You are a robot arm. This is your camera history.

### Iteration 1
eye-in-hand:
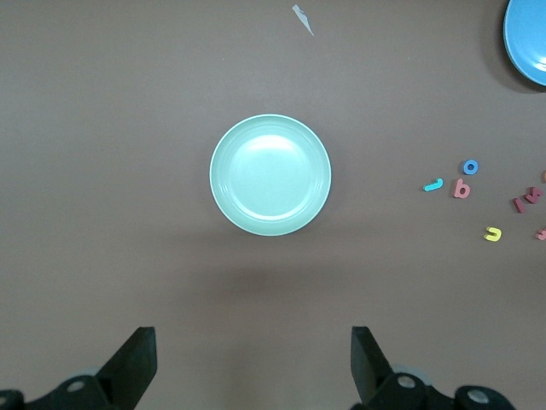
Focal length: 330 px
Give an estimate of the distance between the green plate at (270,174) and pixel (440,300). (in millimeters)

387

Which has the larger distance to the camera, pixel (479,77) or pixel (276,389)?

pixel (276,389)

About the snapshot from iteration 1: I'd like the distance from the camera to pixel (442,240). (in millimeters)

586


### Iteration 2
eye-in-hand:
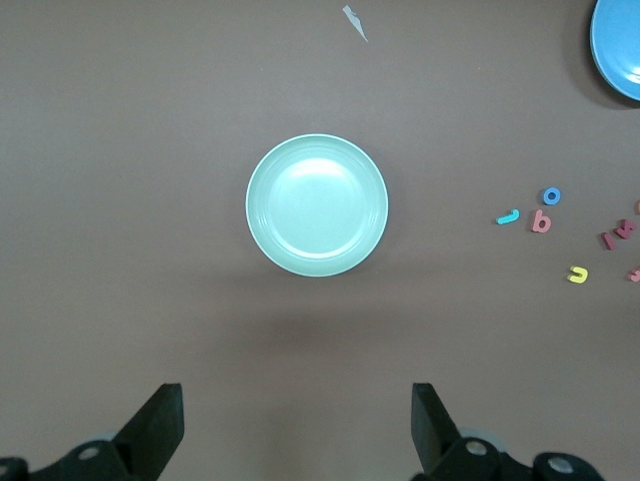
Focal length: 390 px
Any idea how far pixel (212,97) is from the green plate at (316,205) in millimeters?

207

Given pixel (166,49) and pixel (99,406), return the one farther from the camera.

pixel (99,406)

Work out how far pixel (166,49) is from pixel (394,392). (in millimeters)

603

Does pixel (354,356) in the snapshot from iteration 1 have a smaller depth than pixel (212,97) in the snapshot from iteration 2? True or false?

true


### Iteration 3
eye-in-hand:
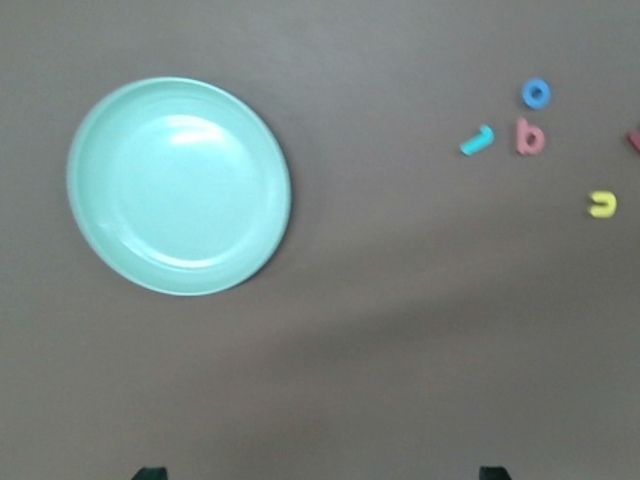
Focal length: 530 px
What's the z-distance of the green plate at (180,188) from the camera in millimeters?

514


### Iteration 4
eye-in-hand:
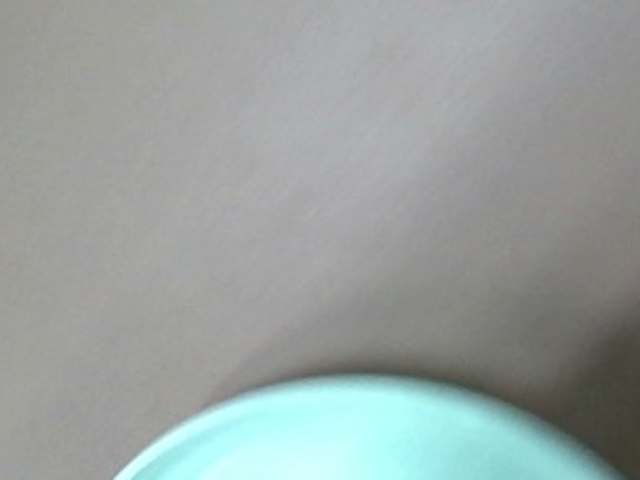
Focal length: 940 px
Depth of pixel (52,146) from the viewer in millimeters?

285


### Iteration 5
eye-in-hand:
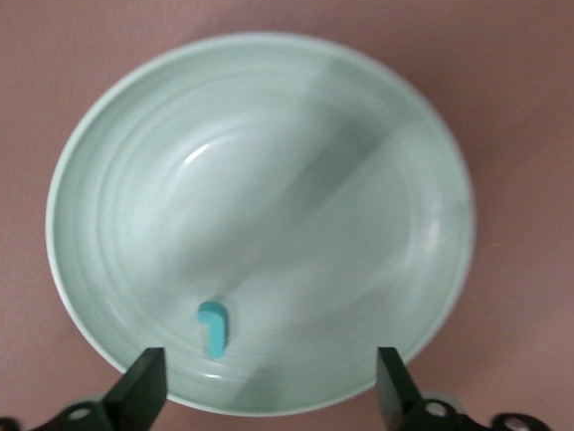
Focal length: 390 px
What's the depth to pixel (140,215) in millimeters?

191


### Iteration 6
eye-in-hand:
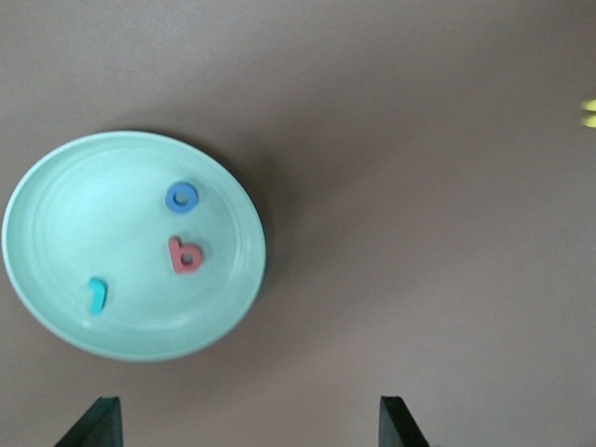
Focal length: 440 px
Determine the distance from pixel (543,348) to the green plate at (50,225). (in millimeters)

512

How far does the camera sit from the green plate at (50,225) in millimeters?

332

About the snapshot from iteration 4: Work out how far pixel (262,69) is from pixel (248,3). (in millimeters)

17

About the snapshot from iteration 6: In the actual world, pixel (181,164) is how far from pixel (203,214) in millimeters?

45

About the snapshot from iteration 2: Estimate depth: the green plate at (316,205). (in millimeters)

557

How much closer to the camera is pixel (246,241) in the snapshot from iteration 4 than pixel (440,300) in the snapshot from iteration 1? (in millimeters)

328

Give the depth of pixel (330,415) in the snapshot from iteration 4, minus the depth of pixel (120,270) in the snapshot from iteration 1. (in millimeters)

-323

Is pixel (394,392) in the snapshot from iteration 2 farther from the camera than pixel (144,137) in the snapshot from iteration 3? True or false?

true

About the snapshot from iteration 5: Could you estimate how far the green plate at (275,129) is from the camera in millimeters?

181

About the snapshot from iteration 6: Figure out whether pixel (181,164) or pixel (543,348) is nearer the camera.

pixel (181,164)

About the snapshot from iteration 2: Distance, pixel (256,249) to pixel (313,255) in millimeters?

85

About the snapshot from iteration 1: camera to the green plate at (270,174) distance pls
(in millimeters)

557

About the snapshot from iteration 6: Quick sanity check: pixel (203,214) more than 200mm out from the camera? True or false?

true

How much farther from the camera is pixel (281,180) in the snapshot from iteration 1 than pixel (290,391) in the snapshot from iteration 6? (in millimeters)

113

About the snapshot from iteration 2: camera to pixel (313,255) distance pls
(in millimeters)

566

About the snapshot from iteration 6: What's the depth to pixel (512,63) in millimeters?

363

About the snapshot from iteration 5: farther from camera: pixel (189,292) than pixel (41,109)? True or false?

true

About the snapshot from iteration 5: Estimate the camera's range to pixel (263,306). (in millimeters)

215

